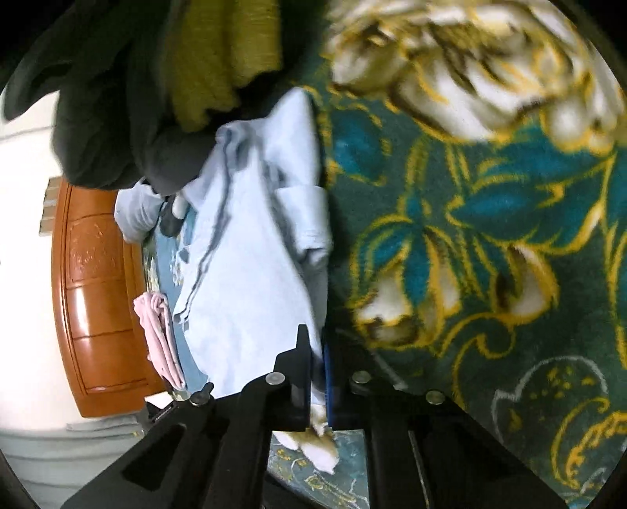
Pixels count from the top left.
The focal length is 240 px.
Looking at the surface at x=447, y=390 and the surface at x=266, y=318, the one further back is the surface at x=266, y=318.
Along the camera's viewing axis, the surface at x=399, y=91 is 0.094 m out.
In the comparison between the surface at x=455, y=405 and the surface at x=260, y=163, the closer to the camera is the surface at x=455, y=405.
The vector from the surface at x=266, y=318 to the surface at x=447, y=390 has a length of 0.130 m.
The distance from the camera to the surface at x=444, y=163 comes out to 0.087 m.
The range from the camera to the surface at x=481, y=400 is 0.078 m.
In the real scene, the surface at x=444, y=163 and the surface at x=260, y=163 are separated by 0.116 m, point to point.
